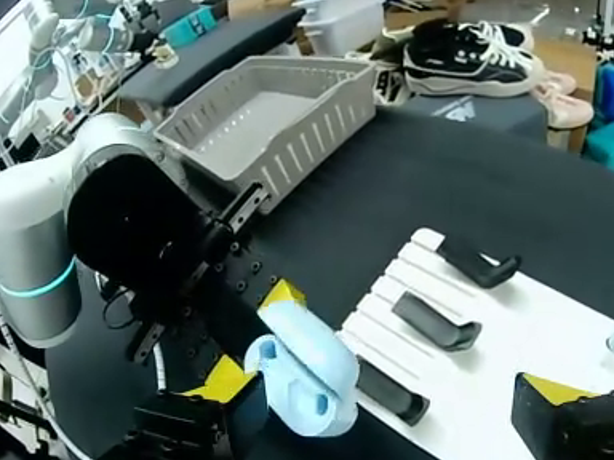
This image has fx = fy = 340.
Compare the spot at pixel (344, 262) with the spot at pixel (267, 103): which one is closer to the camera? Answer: The spot at pixel (344, 262).
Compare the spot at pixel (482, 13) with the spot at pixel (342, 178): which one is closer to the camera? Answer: The spot at pixel (342, 178).
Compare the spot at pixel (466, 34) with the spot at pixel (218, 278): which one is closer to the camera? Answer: The spot at pixel (218, 278).
